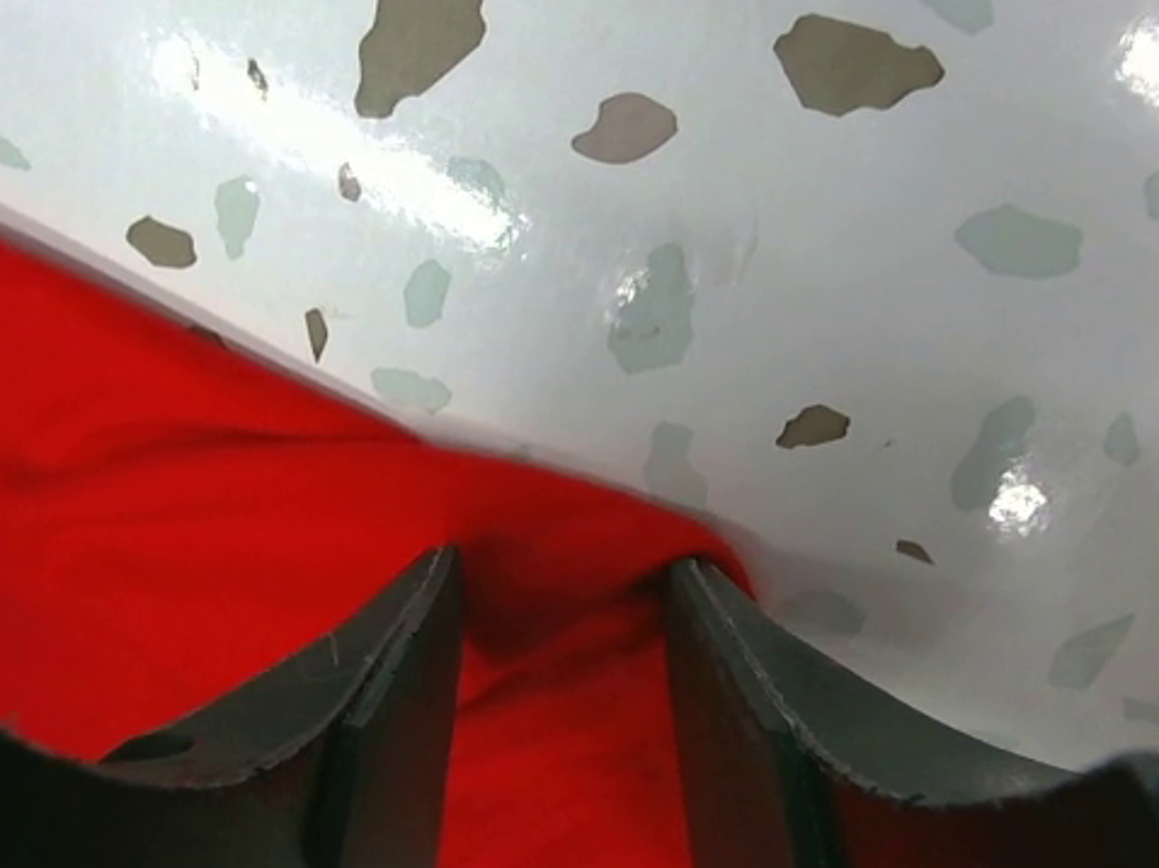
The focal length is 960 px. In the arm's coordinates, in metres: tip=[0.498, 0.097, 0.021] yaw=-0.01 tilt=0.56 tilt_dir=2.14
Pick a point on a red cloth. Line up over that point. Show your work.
Red cloth: pixel (61, 517)
Going straight down, the gripper lands at: (566, 560)
Gap right in the picture ≈ -0.105 m
Gap up in the picture ≈ -0.010 m (as if seen from straight overhead; perspective puts the point's pixel above the landing spot)
Picture right, in the arm's axes = (cos(yaw), sin(yaw)) = (cos(-0.01), sin(-0.01)) = (1.000, -0.010)
Picture up, in the arm's axes = (-sin(yaw), cos(yaw)) = (0.010, 1.000)
Move = gap right · picture right + gap up · picture up = -0.105 · (1.000, -0.010) + (-0.010) · (0.010, 1.000) = (-0.105, -0.009) m
Goal = tip + move = (0.498, 0.097) + (-0.105, -0.009) = (0.393, 0.088) m
Distance to move = √((-0.105)² + (-0.009)²) = 0.105 m
Lined up to begin with (within 0.02 m)? 0.105 ≥ 0.02, so no
